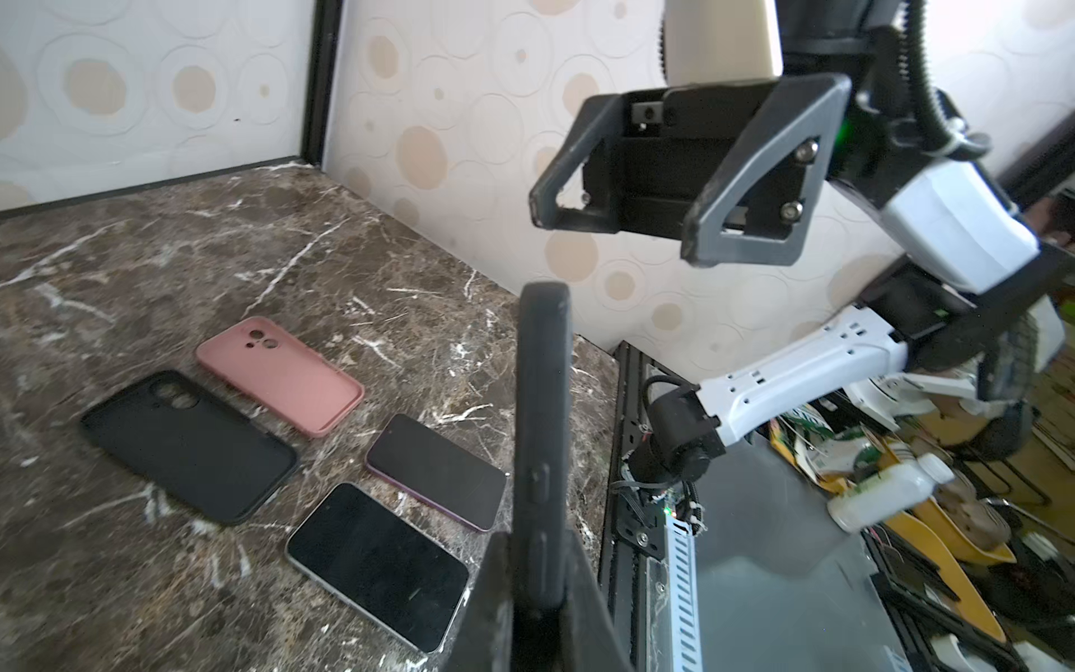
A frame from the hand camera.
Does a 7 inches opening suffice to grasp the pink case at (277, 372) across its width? yes
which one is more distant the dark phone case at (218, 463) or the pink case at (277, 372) the pink case
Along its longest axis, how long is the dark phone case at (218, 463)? 6.0 inches
